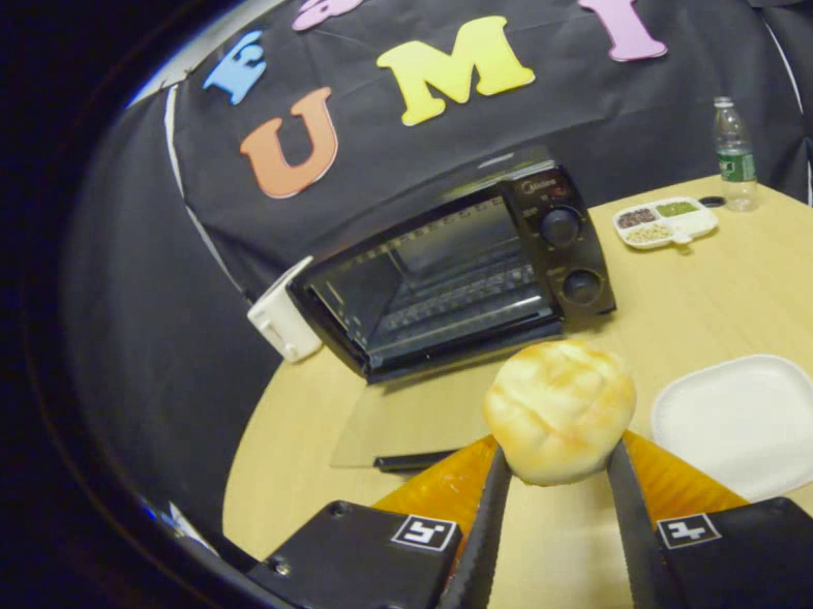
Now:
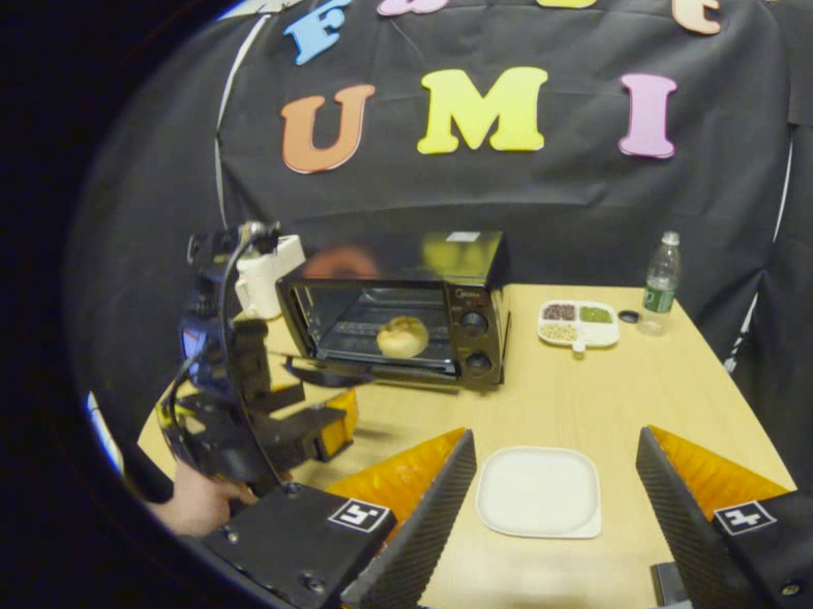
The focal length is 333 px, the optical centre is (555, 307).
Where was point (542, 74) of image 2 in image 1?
[499, 19]
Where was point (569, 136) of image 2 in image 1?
[557, 62]
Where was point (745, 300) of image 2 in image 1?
[800, 173]
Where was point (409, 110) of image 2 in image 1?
[376, 93]
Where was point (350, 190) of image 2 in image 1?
[348, 192]
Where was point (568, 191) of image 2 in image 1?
[581, 111]
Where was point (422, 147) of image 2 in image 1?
[408, 120]
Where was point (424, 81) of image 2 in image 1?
[380, 62]
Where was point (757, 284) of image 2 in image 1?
[806, 154]
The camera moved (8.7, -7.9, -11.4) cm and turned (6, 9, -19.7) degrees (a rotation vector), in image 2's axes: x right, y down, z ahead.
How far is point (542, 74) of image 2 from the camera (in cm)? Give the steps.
In image 1: (499, 19)
Lens distortion: too large to triangulate
Estimated depth ≈ 72.8 cm
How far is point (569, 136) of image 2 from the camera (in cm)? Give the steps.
In image 1: (557, 62)
Lens distortion: too large to triangulate
Estimated depth ≈ 82.1 cm
